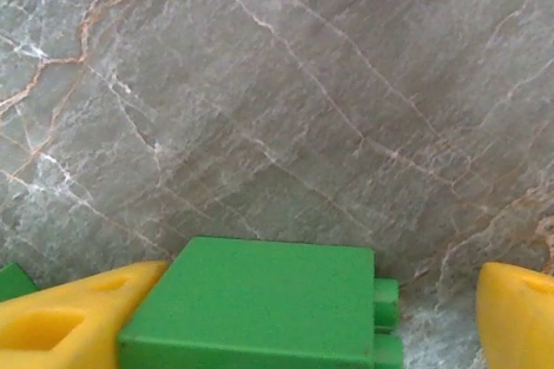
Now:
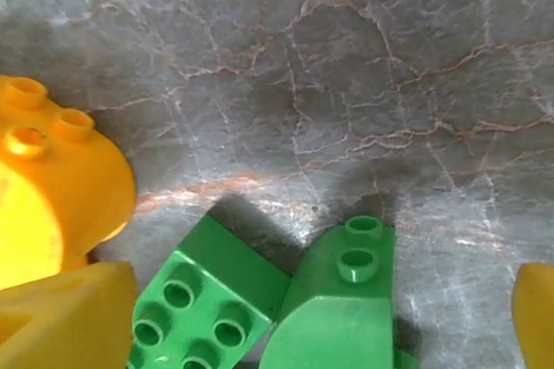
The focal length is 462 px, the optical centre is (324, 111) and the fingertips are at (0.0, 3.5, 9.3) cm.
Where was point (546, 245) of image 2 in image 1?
[150, 190]
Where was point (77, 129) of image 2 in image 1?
out of view
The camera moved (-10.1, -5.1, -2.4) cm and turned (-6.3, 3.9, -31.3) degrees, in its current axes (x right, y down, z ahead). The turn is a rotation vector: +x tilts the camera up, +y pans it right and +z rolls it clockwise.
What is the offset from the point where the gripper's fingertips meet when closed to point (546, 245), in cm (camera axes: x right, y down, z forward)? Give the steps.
Same point in image 1: (150, 190)
Lens distortion: small
Corrected for the turn = (150, 190) rotated by (6.3, -3.9, 31.3) degrees = (112, 30)
Disparity in x = 112 - 546 = -434 px
Pixels from centre = 112 - 324 = -212 px
Depth = (focal length * move right - pixels from centre * move ahead) / disparity = (462 * (-10.1) - (-212) * (-2.4)) / (-434) = (-4666.2 - 508.8) / (-434) = -5175 / (-434) = 11.9 cm
Right of the camera = (x - centre x) * depth / focal length = (546 - 324) * 11.9 / 462 = 5.7 cm
Down from the camera = (y - centre y) * depth / focal length = (245 - 111) * 11.9 / 462 = 3.5 cm
From the fingertips = (right, down, depth) - fingertips = (5.7, 3.5, 11.9) - (0.0, 3.5, 9.3) = (5.7, 0.0, 2.6) cm
Between the fingers? no
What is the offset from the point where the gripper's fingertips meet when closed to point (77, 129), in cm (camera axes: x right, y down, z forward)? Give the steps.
Same point in image 1: out of view, so can't triangulate
Depth by eye ≈ 12.1 cm
Right of the camera = (x - centre x) * depth / focal length = (77 - 324) * 12.1 / 462 = -6.5 cm
Down from the camera = (y - centre y) * depth / focal length = (129 - 111) * 12.1 / 462 = 0.5 cm
From the fingertips = (right, down, depth) - fingertips = (-6.5, 0.5, 12.1) - (0.0, 3.5, 9.3) = (-6.5, -3.0, 2.8) cm
Between the fingers? no
